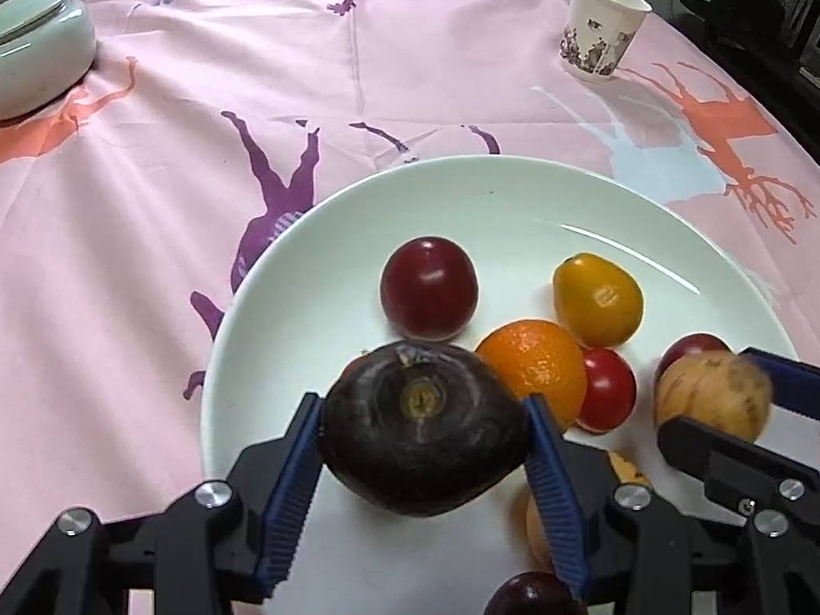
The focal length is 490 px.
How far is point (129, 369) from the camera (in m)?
0.179
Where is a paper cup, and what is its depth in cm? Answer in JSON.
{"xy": [604, 30], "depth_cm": 34.6}
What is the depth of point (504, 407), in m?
0.110
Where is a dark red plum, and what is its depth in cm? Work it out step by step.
Location: (430, 287)
Edge pixels: (379, 288), (478, 288)
Size in pixels = 478 - 379 = 99 px
Physical size ≈ 3.8 cm
Depth = focal length × physical size / size in pixels = 490 × 3.8 / 99 = 18.8 cm
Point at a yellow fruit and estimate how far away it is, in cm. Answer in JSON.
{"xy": [597, 299], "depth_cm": 18.8}
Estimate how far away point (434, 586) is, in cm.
14.1
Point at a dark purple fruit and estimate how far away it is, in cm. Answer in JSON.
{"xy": [422, 442], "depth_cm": 10.1}
